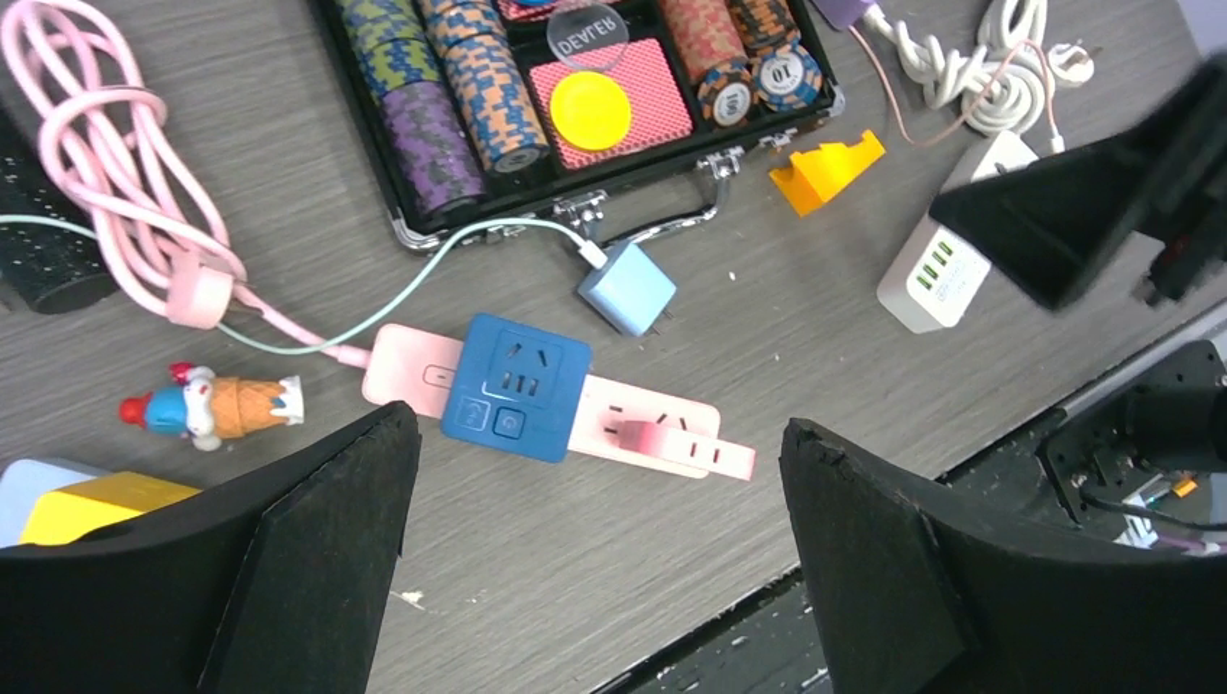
Question: Moving the blue adapter at 515,386 horizontally to reach the yellow wedge at 825,168: right or left?
a: right
b: left
Answer: a

Question: Considering only the vertical axis of the image, is the pink power strip at 660,434 down or up from the yellow wedge at 825,168?
a: down
b: up
Answer: a

Question: Is the yellow wedge at 825,168 broader than 7cm?
a: Yes
b: No
Answer: b

Question: Judging by the image, which way, down or up, should the yellow wedge at 825,168 go to reach the blue adapter at 515,386?
a: up
b: down
Answer: b

